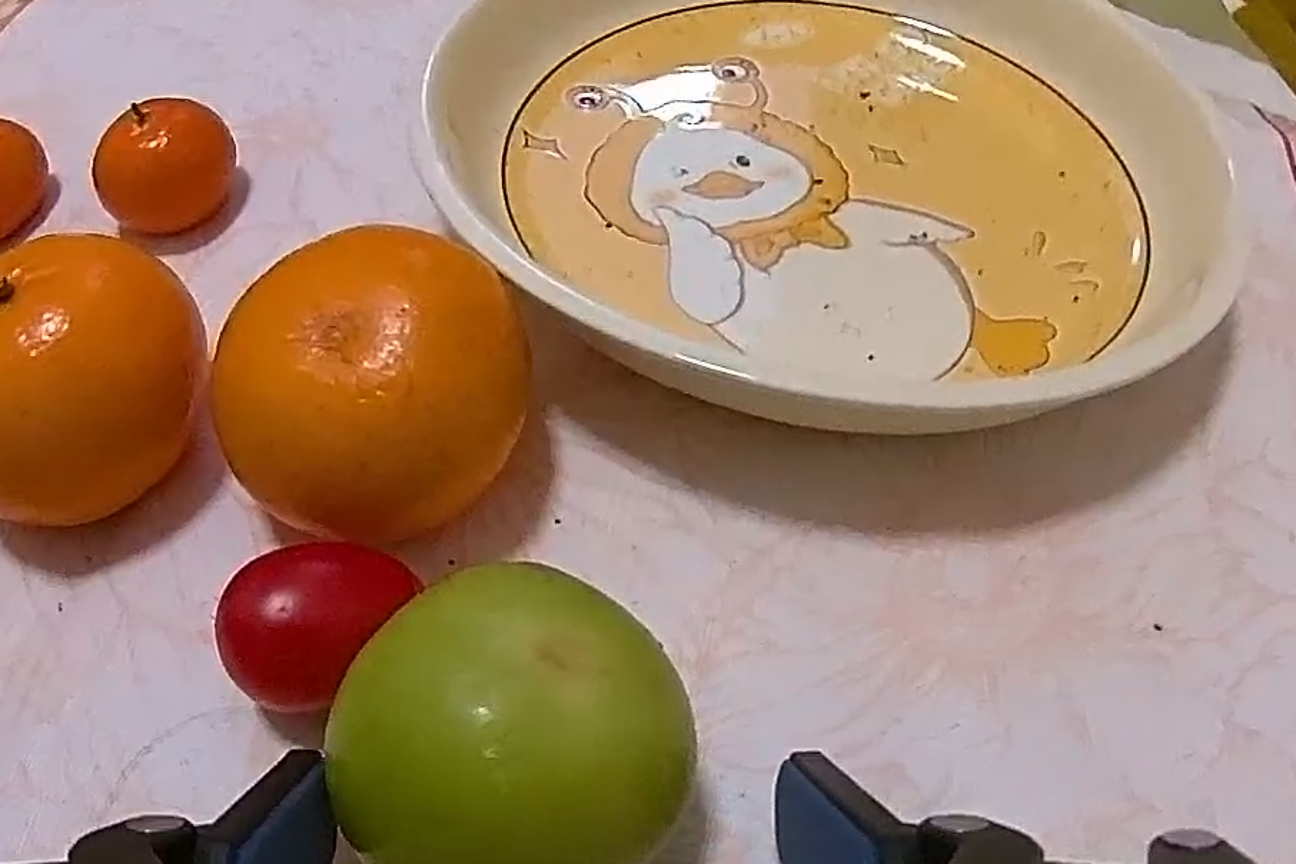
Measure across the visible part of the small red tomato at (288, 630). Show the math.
Actual size: about 3.0 cm
Edges: (242, 691), (355, 545)
Size in pixels = sqrt((355 - 242)^2 + (691 - 545)^2) = 185 px
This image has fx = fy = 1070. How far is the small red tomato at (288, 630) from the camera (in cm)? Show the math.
Distance from the camera = focal length * actual size / size in pixels = 1070 * 3.0 / 185 = 17.4 cm
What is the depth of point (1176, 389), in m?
0.207
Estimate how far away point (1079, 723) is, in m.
0.169
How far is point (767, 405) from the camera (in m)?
0.183
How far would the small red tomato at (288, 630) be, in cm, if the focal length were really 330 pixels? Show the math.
Distance from the camera = focal length * actual size / size in pixels = 330 * 3.0 / 185 = 5.4 cm
